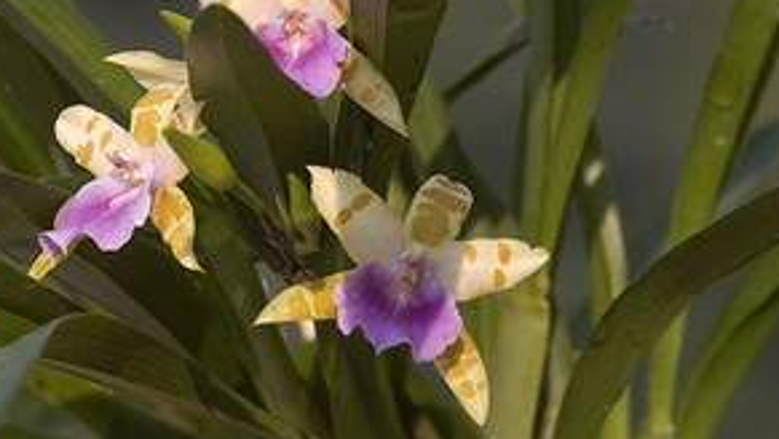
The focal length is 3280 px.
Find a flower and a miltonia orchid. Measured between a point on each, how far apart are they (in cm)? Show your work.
Flower: pixel (408, 277), depth ≈ 50.8 cm
Miltonia orchid: pixel (298, 12), depth ≈ 51.7 cm
Gap in the image plane ≈ 4.5 cm
Depth gap = 51.7 - 50.8 = 0.9 cm
Straight-line distance = sqrt(gap in the image plane^2 + depth gap^2) = sqrt(4.5^2 + 0.9^2) = 4.6 cm
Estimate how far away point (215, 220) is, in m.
0.547
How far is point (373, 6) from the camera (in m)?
0.509
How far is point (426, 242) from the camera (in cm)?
51.2
